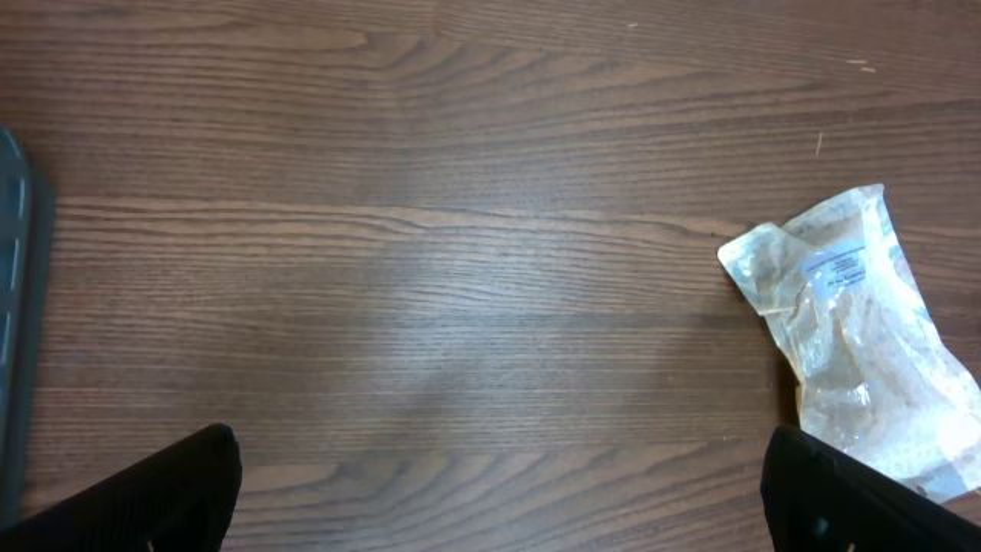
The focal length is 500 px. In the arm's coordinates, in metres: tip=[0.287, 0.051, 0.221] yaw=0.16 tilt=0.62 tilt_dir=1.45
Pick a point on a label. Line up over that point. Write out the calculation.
Label: pixel (833, 267)
Going straight down, the gripper lands at: (420, 378)
Gap right in the picture ≈ 0.296 m
Gap up in the picture ≈ 0.079 m
Picture right, in the arm's axes = (cos(yaw), sin(yaw)) = (cos(0.16), sin(0.16)) = (0.987, 0.159)
Picture up, in the arm's axes = (-sin(yaw), cos(yaw)) = (-0.159, 0.987)
Move = gap right × picture right + gap up × picture up = 0.296 × (0.987, 0.159) + 0.079 × (-0.159, 0.987) = (0.280, 0.125) m
New position = tip + move = (0.287, 0.051) + (0.280, 0.125) = (0.567, 0.176) m
Length of the move = √(0.280² + 0.125²) = 0.307 m
Lined up already (within 0.02 m)? 0.307 ≥ 0.02, so no
